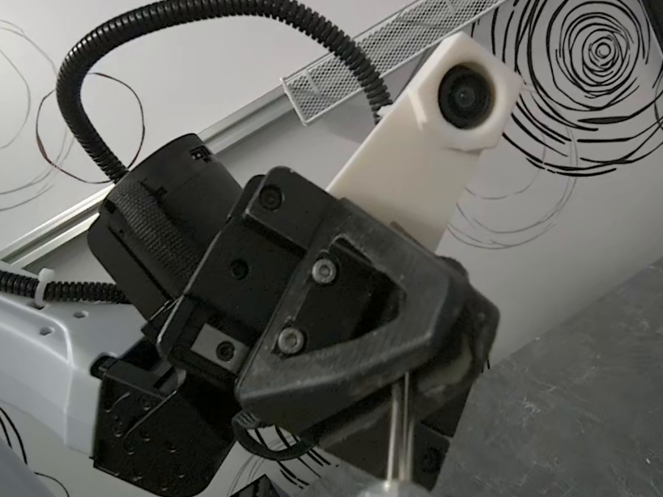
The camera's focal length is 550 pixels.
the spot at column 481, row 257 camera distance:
70.5 centimetres.
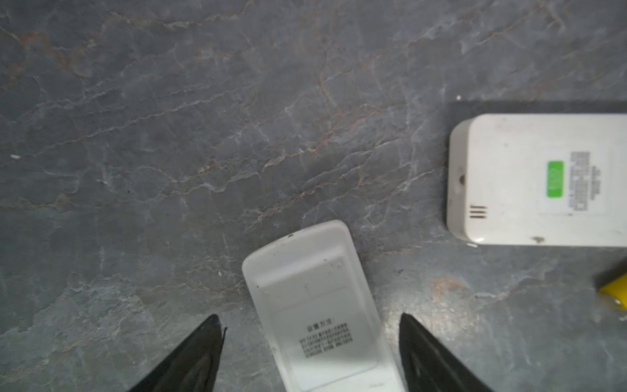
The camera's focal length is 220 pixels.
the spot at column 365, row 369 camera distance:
10.3 centimetres.
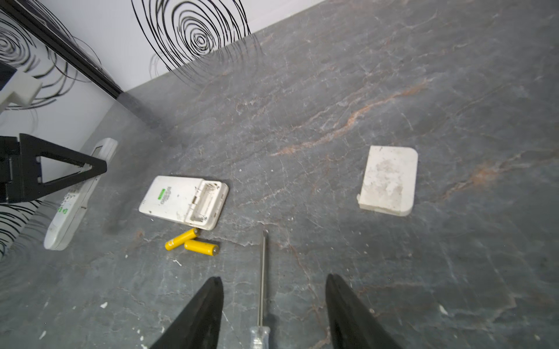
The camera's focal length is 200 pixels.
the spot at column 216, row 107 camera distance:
35.5 centimetres.
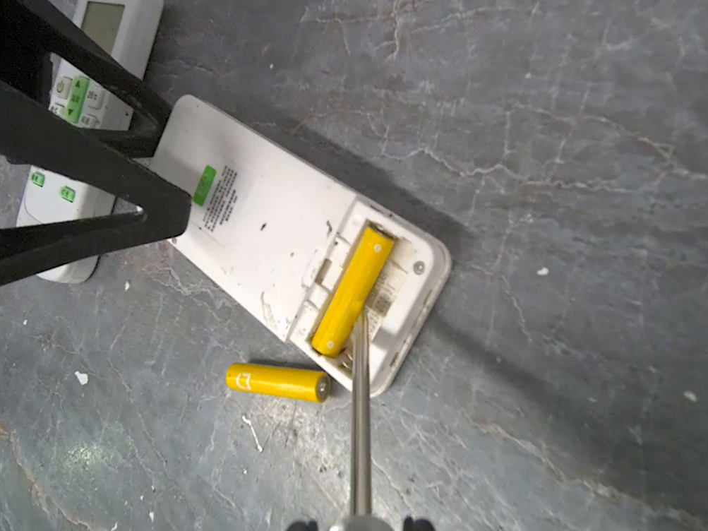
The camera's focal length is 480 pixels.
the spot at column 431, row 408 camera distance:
15.3 centimetres.
